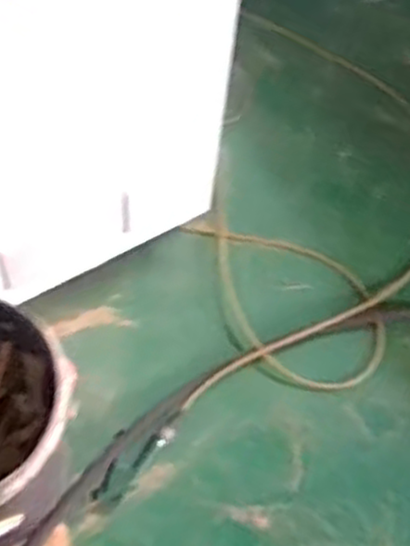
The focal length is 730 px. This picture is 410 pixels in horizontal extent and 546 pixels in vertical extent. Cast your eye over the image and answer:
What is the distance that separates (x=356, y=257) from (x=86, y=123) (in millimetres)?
776

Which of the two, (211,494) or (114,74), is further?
(211,494)

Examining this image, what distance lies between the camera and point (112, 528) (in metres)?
1.33

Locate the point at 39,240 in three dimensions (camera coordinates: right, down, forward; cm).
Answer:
(-29.6, -6.2, 131.3)

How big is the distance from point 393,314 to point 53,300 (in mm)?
650

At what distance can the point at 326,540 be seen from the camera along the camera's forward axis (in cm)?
133.7

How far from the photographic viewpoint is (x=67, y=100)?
1.14 meters

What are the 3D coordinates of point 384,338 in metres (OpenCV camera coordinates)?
(0.339, 0.116, 1.452)

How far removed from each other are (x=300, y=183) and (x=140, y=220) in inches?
20.61

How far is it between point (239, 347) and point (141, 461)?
277 mm

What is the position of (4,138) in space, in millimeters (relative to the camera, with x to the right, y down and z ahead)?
(-317, -213, 1128)

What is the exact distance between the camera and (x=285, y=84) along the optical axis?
176.0cm

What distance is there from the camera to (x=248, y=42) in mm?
1749

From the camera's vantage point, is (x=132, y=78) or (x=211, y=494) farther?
(x=211, y=494)

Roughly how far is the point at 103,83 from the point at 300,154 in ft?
2.41

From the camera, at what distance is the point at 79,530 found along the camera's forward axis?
132.4 cm

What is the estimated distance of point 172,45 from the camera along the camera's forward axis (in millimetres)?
1128

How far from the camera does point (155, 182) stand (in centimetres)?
133.3

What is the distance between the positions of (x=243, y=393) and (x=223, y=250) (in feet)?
0.99

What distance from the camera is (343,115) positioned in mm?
1734
